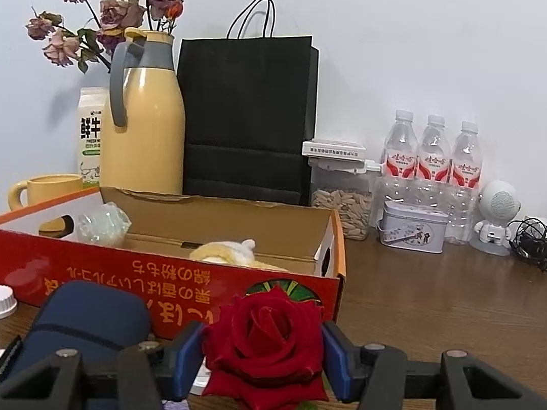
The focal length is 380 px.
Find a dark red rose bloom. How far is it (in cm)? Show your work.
Pixel: (262, 349)
Endpoints: (206, 361), (322, 354)
Size in pixels = √((322 - 206)² + (361 - 354)²) = 116 px
Real size ≈ 3.9 cm
Depth = focal length × real size / size in pixels = 380 × 3.9 / 116 = 12.8 cm
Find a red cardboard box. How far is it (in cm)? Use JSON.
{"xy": [299, 239], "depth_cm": 46.6}
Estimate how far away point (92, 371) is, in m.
0.09
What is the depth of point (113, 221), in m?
0.42
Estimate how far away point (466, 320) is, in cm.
34.1
